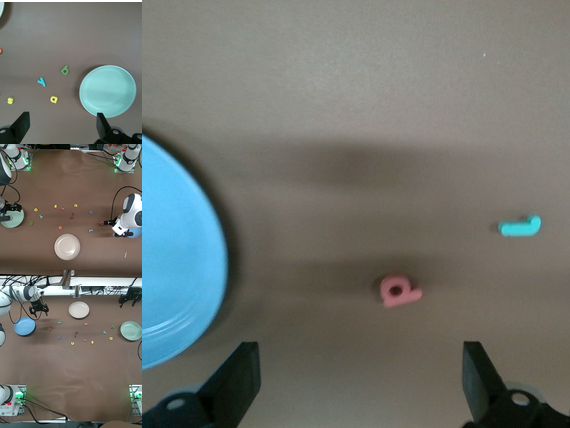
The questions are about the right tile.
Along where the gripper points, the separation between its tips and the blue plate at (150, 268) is 10 centimetres.
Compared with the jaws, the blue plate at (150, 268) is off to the left.
